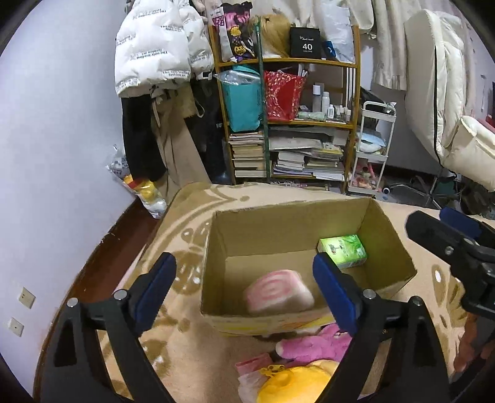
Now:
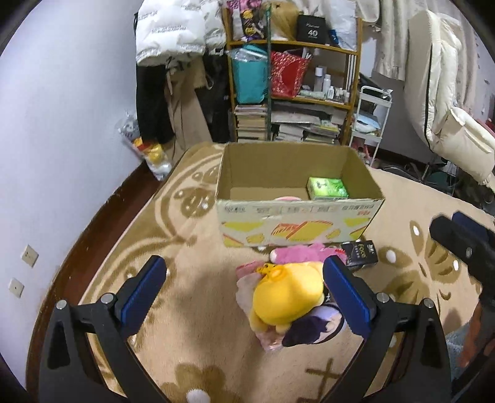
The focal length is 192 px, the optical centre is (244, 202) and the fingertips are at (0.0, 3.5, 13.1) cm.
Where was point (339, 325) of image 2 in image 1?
out of view
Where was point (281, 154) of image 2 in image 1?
[283, 216]
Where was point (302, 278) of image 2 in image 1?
[312, 385]
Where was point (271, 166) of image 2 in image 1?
[272, 232]
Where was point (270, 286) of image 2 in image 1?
[275, 393]
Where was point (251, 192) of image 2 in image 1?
[250, 261]
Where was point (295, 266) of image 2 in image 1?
[305, 372]
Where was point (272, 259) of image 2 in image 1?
[278, 353]
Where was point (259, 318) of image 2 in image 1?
out of view
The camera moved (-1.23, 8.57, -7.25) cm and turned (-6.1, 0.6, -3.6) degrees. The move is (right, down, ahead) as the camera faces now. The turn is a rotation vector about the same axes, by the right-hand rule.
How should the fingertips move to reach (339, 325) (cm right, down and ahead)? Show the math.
In image 1: out of view, so can't triangulate
Depth by eye ≈ 16.2 cm
Right of the camera ≈ 10.6 cm
Down from the camera ≈ 13.7 cm
Offset = (right, down, depth) − fingertips = (10.6, 13.7, 16.2) − (0.0, 3.5, 13.1) = (10.6, 10.2, 3.1) cm
Between the fingers? no
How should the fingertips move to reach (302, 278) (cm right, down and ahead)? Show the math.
In image 1: (312, 385)
Lens distortion: too large to triangulate
Depth by eye ≈ 20.3 cm
Right of the camera ≈ 6.7 cm
Down from the camera ≈ 8.8 cm
Offset = (right, down, depth) − fingertips = (6.7, 8.8, 20.3) − (0.0, 3.5, 13.1) = (6.7, 5.3, 7.2) cm
Between the fingers? no
